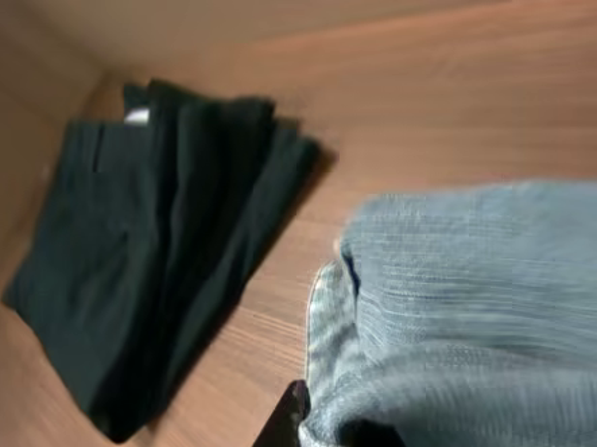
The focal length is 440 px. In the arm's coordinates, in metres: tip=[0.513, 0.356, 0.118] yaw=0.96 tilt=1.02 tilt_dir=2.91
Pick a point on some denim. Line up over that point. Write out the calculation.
Denim: at (538, 311)
Where the gripper would land: (458, 432)
Gap right in the picture ≈ 0.034 m
Gap up in the picture ≈ 0.046 m
Picture right, in the arm's axes = (cos(yaw), sin(yaw)) = (cos(0.96), sin(0.96)) = (0.574, 0.819)
Picture up, in the arm's axes = (-sin(yaw), cos(yaw)) = (-0.819, 0.574)
Move = gap right · picture right + gap up · picture up = 0.034 · (0.574, 0.819) + 0.046 · (-0.819, 0.574) = (-0.018, 0.054) m
New position = tip + move = (0.513, 0.356) + (-0.018, 0.054) = (0.495, 0.410) m
Length of the move = √((-0.018)² + 0.054²) = 0.057 m
Already lined up (within 0.02 m)? 0.057 ≥ 0.02, so no
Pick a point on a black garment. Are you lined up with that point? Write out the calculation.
Black garment: at (173, 193)
Where the gripper would land: (458, 432)
Gap right in the picture ≈ -0.178 m
Gap up in the picture ≈ 0.159 m
Picture right, in the arm's axes = (cos(yaw), sin(yaw)) = (cos(0.96), sin(0.96)) = (0.574, 0.819)
Picture up, in the arm's axes = (-sin(yaw), cos(yaw)) = (-0.819, 0.574)
Move = gap right · picture right + gap up · picture up = -0.178 · (0.574, 0.819) + 0.159 · (-0.819, 0.574) = (-0.232, -0.055) m
New position = tip + move = (0.513, 0.356) + (-0.232, -0.055) = (0.281, 0.301) m
Length of the move = √((-0.232)² + (-0.055)²) = 0.238 m
Lined up (within 0.02 m)? 0.238 ≥ 0.02, so no
